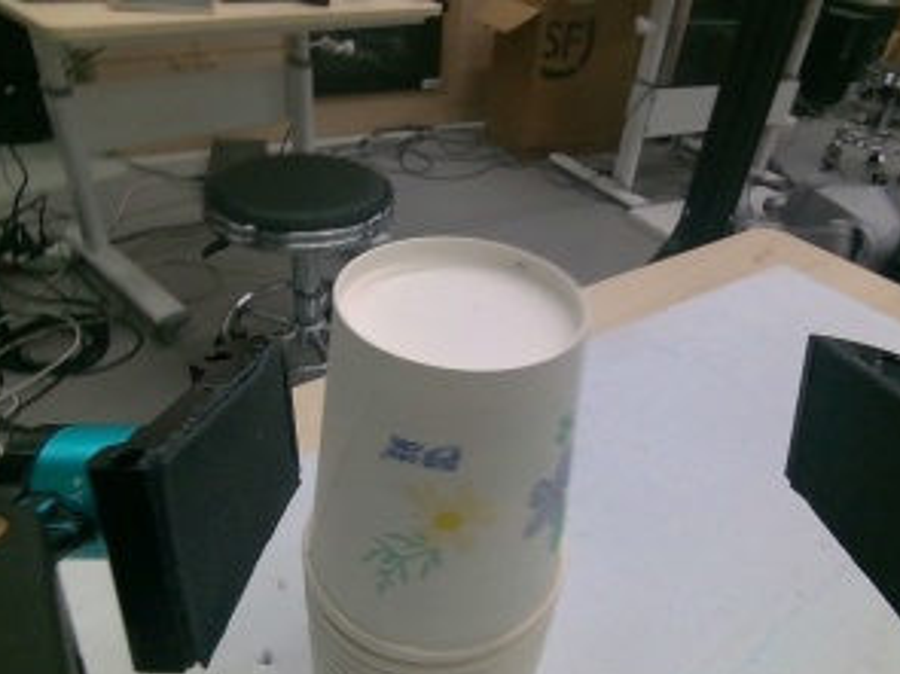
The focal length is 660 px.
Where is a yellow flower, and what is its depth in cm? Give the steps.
Location: (450, 510)
Edges: (416, 516), (492, 516)
Size in pixels = 492 - 416 = 76 px
Real size: about 1.6 cm
Depth = focal length * real size / size in pixels = 660 * 1.6 / 76 = 13.9 cm
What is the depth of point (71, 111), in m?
1.373
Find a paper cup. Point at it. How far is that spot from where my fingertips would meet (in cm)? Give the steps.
Where the fingertips would meet: pixel (541, 409), depth: about 11.4 cm
Paper cup: pixel (459, 315), depth: about 13.6 cm
Forward = object depth - fingertip depth = 13.6 - 11.4 = 2.2 cm
Right of the fingertips: about -1.5 cm
Down from the fingertips: about -1.8 cm
Total distance = sqrt(forward^2 + right^2 + down^2) = sqrt(2.2^2 + (-1.5)^2 + (-1.8)^2) = 3.2 cm
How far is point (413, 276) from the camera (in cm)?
14.8
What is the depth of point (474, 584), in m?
0.148
